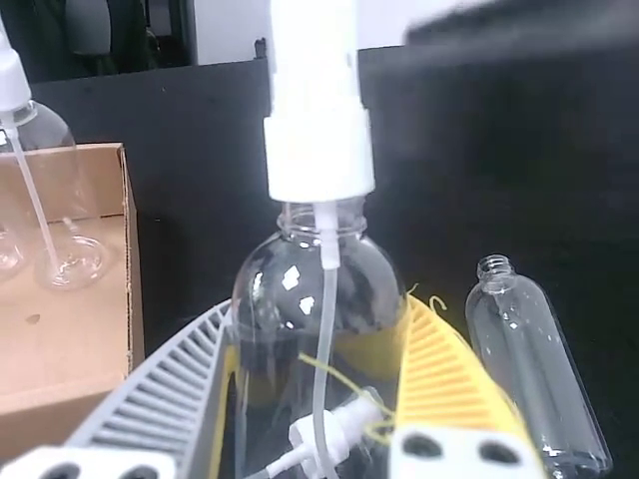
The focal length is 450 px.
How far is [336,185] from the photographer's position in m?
0.095

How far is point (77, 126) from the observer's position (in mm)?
386

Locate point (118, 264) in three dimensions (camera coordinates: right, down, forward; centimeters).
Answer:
(-11.3, 1.9, 27.0)

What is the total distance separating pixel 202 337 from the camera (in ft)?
0.351

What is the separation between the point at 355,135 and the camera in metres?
0.095

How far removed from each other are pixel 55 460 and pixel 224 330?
4.5cm

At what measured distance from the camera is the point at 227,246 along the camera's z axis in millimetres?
296

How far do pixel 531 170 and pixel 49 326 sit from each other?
37.4cm

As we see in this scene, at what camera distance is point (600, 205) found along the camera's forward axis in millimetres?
359

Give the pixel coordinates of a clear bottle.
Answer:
(300, 299)

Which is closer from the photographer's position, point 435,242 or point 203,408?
point 203,408

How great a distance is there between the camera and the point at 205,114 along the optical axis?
41.6cm

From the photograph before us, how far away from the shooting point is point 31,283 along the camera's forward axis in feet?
0.835

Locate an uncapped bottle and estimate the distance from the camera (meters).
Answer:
[534, 369], 0.232 meters

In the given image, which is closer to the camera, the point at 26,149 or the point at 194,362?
the point at 194,362

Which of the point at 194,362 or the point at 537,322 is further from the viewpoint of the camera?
the point at 537,322

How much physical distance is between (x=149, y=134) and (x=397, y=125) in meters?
0.224

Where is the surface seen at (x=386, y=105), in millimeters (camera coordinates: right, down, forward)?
(79, -128, 456)

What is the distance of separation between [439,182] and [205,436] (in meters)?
0.317
